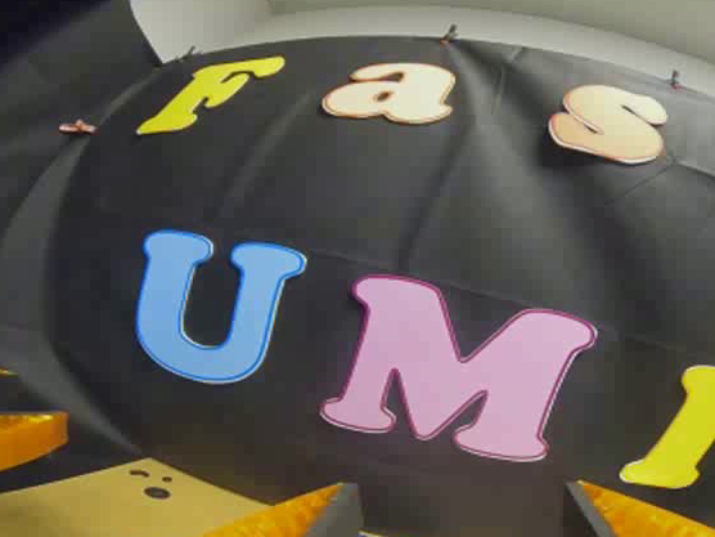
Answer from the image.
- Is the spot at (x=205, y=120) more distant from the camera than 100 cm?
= No
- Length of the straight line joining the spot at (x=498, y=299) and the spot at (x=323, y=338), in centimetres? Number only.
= 30.3
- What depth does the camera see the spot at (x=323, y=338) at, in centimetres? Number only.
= 69.4
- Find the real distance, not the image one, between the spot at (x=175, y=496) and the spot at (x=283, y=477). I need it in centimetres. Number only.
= 25.0
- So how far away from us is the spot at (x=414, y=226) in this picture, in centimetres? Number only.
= 68.0
